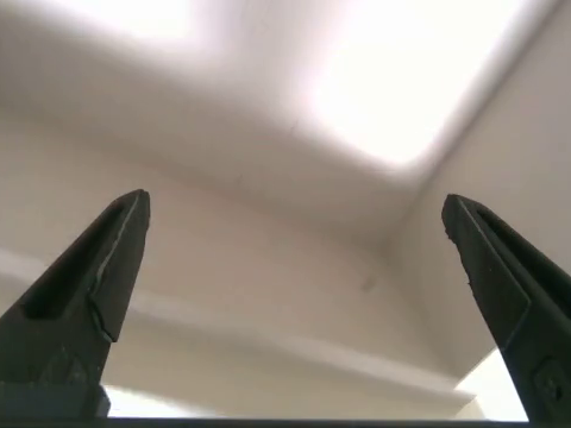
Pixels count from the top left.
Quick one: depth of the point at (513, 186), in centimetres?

22.3 cm

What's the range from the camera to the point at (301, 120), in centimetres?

27.6 cm

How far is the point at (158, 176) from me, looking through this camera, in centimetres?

28.0 cm

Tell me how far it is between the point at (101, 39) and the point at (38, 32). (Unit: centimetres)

3.7 cm

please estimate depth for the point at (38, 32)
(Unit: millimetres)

228 mm

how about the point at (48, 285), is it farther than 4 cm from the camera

yes

